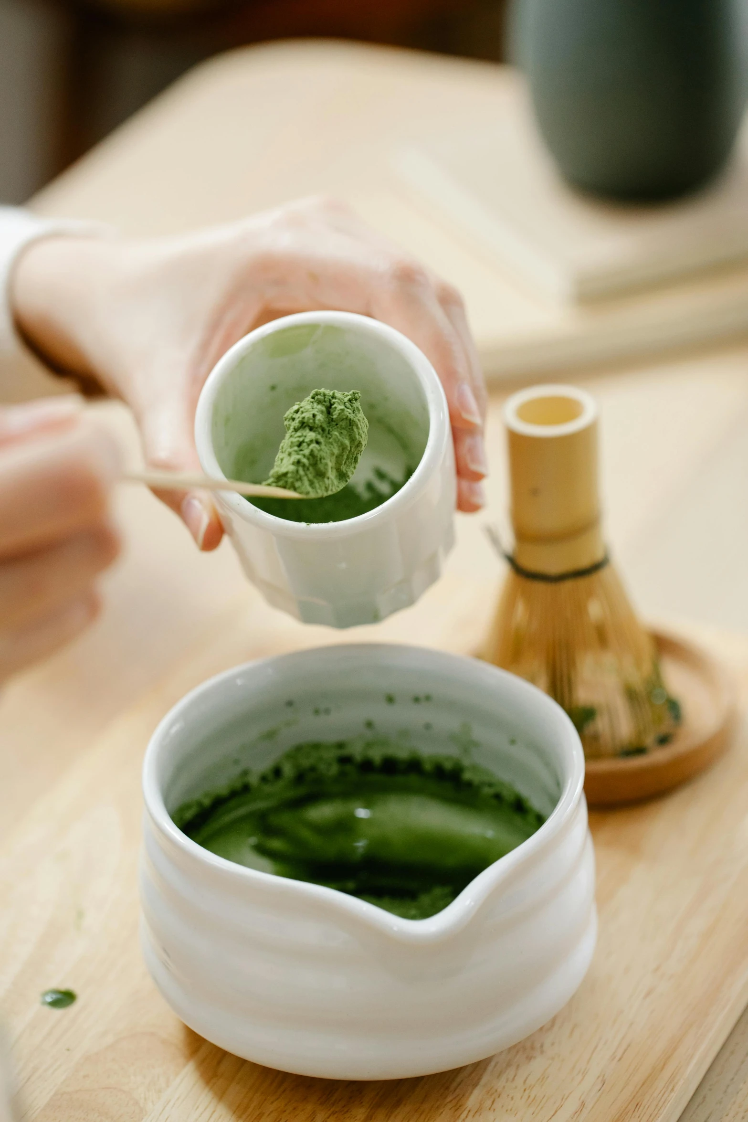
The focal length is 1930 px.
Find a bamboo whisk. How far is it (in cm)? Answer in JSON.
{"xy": [573, 585], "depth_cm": 58.9}
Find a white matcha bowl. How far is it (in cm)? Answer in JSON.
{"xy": [340, 940], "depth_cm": 45.9}
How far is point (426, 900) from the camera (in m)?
0.51
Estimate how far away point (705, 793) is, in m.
0.58
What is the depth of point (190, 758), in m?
0.51
